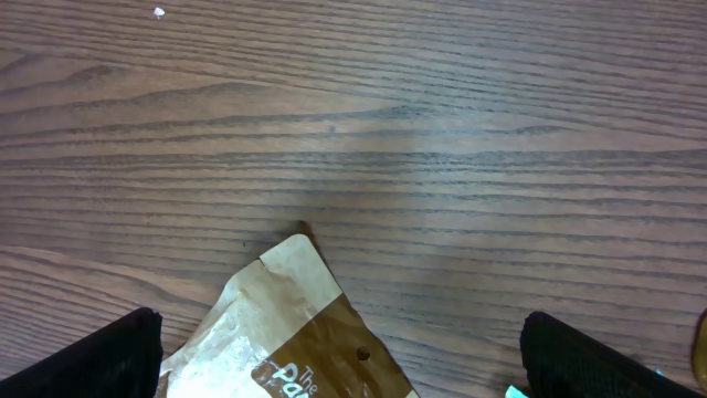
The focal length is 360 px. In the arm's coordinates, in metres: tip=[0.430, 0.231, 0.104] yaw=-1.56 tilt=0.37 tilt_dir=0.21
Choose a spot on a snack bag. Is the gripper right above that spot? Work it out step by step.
Snack bag: at (281, 344)
Going straight down, the gripper lands at: (365, 246)
Error right in the image: about -0.042 m
Error up in the image: about -0.047 m
Image right, in the arm's axes = (cos(yaw), sin(yaw)) = (cos(-1.56), sin(-1.56)) = (0.011, -1.000)
Image up, in the arm's axes = (-sin(yaw), cos(yaw)) = (1.000, 0.011)
Move = error right * image right + error up * image up = -0.042 * (0.011, -1.000) + (-0.047) * (1.000, 0.011) = (-0.047, 0.041) m
Goal = tip + move = (0.430, 0.231) + (-0.047, 0.041) = (0.383, 0.272) m
Distance to move = sqrt((-0.047)^2 + 0.041^2) = 0.062 m
Lined up (within 0.02 m)? 0.062 >= 0.02, so no
